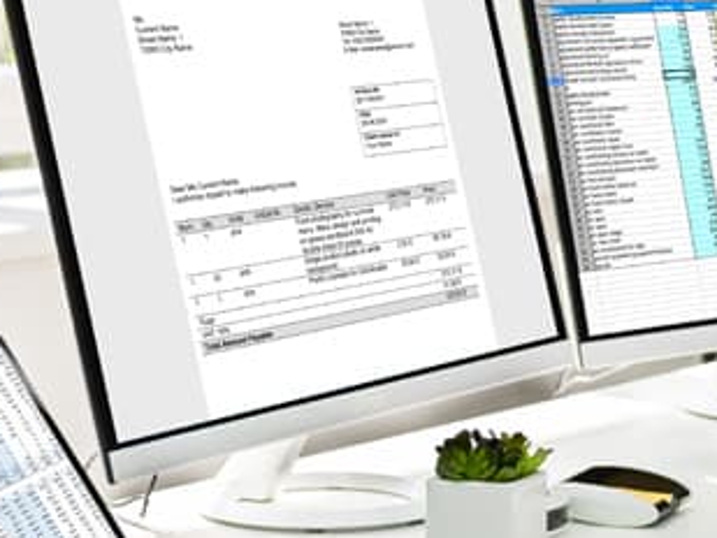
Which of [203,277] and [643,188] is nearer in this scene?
[203,277]

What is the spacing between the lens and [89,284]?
1828 mm

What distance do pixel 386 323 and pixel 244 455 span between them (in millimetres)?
169

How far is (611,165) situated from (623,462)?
0.27 m

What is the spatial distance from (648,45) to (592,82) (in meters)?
0.07

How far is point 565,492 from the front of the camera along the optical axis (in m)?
2.07

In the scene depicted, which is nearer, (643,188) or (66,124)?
(66,124)

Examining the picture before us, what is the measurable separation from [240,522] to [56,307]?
1319 mm

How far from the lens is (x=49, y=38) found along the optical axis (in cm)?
184

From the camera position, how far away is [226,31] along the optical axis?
195 cm

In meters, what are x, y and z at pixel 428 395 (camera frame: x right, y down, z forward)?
(0.06, 0.10, 2.07)

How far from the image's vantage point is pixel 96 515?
1.74m

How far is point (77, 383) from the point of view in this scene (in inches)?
131

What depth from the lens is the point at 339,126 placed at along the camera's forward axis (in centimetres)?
202

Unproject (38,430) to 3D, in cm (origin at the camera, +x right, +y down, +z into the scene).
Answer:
(-21, 11, 170)

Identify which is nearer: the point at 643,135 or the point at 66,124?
the point at 66,124

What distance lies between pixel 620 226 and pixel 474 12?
258 mm

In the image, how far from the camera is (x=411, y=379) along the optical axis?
6.74 feet

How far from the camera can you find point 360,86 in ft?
6.74

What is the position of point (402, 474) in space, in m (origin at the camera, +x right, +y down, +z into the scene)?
(0.04, 0.18, 2.20)

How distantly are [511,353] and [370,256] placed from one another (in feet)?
0.66
